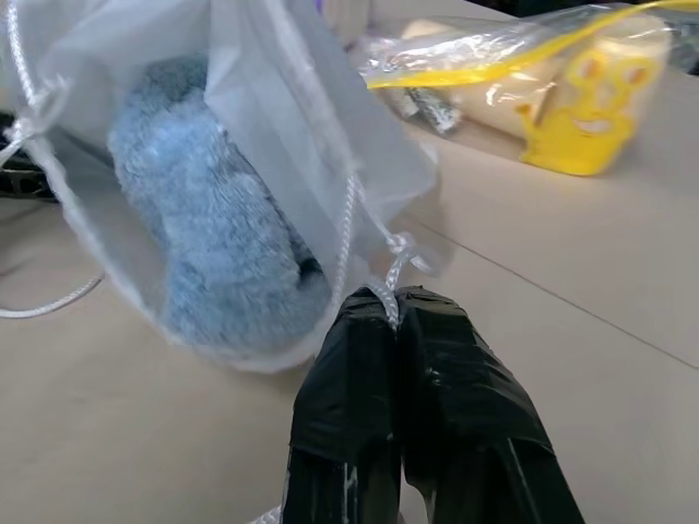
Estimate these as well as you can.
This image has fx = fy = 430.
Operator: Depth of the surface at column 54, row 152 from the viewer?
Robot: 14 cm
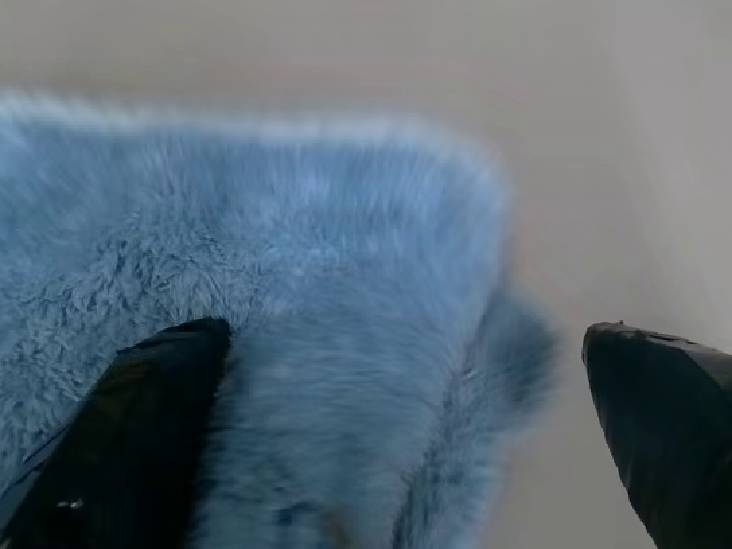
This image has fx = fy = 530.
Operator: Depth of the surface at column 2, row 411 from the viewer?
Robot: 9 cm
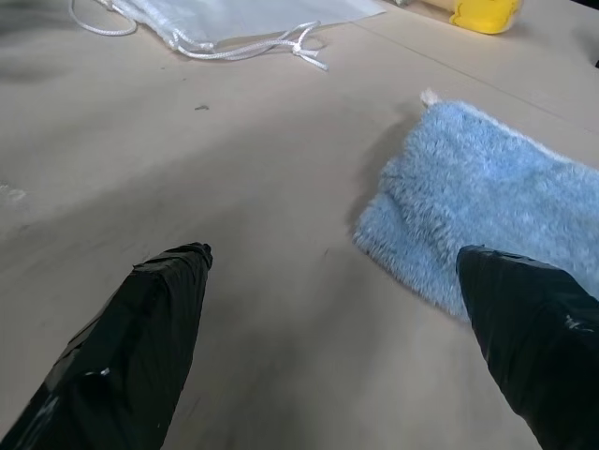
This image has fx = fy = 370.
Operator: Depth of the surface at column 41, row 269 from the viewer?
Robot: 13 cm
